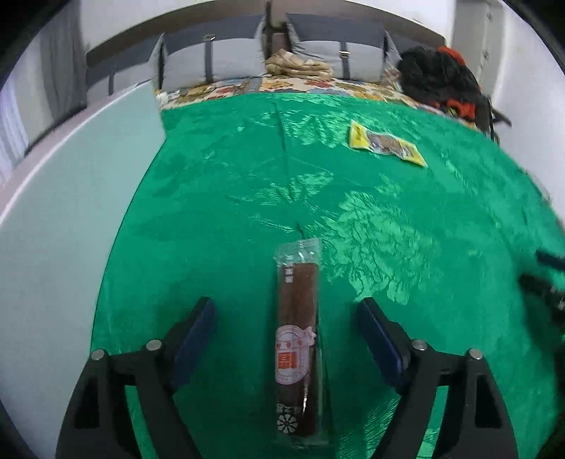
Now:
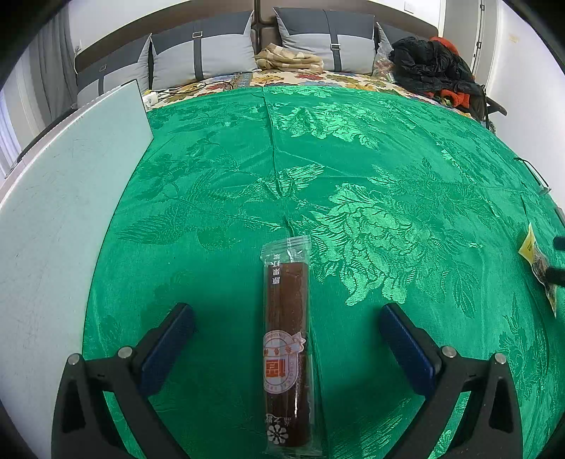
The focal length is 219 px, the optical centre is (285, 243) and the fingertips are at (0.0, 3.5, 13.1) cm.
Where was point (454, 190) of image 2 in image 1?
[456, 200]
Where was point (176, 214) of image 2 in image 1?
[191, 213]
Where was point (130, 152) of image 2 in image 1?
[143, 150]
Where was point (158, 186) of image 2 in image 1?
[173, 185]
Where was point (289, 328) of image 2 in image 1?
[301, 323]
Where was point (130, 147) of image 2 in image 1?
[143, 145]
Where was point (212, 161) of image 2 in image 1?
[226, 164]
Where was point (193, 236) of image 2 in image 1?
[208, 235]
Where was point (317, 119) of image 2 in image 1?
[327, 127]
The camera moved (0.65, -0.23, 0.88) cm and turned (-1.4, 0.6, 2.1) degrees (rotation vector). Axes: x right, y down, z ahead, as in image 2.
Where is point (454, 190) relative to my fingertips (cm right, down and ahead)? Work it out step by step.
Match in image 1: (456, 200)
Lens distortion: too large to triangulate
Depth by eye ≈ 17.6 cm
Right of the camera ≈ 18.0 cm
Down from the camera ≈ -5.6 cm
Offset = (right, down, depth) - fingertips = (18.0, -5.6, 17.6) - (0.0, 3.5, 13.1) = (18.0, -9.1, 4.5) cm
Between the fingers? no
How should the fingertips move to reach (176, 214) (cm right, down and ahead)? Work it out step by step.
Match in image 1: (191, 213)
Lens distortion: too large to triangulate
Depth by eye ≈ 15.7 cm
Right of the camera ≈ -8.6 cm
Down from the camera ≈ -2.3 cm
Offset = (right, down, depth) - fingertips = (-8.6, -2.3, 15.7) - (0.0, 3.5, 13.1) = (-8.6, -5.8, 2.6) cm
Between the fingers? no
